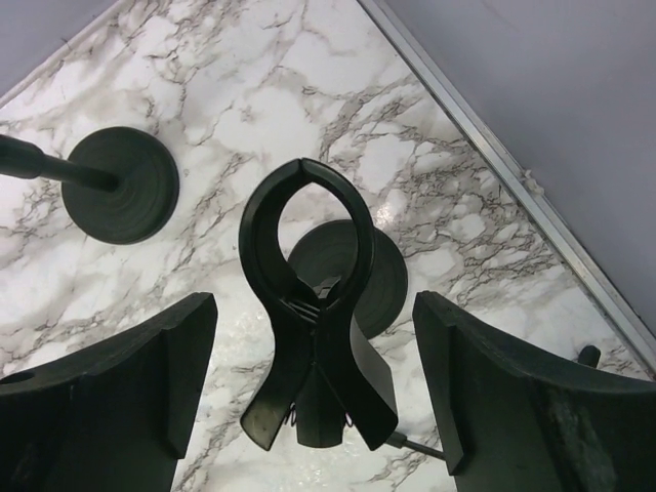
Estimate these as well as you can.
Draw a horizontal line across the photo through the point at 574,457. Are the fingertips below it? no
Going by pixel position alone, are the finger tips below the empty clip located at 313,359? no
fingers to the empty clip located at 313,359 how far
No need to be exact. 2 centimetres
